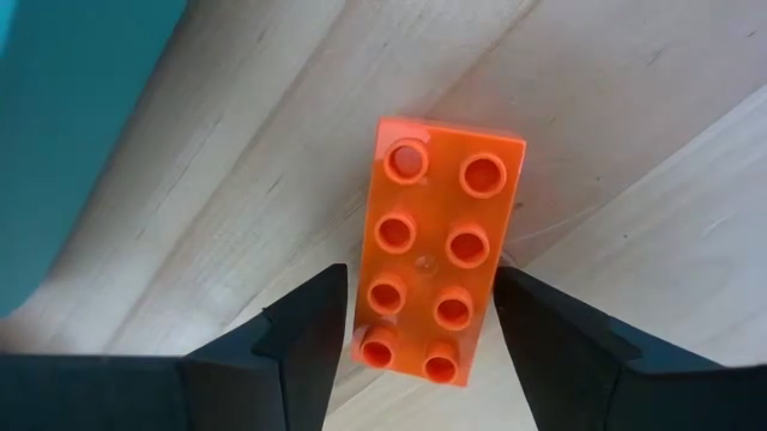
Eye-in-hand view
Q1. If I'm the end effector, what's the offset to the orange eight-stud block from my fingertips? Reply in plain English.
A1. 0.001 meters to the right, 0.020 meters up and 0.020 meters back, gripper frame.

